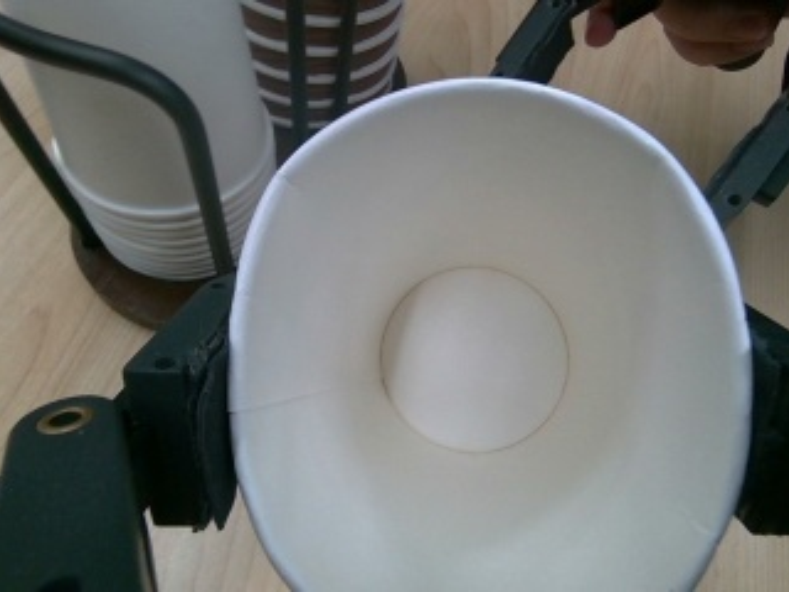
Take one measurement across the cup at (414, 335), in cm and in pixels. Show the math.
Real size ≈ 6.9 cm
Endpoints: (230, 335), (748, 335)
Apparent size = 748 − 230 = 518 px
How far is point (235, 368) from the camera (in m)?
0.07
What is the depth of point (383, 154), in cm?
8.0
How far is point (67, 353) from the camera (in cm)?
20.9
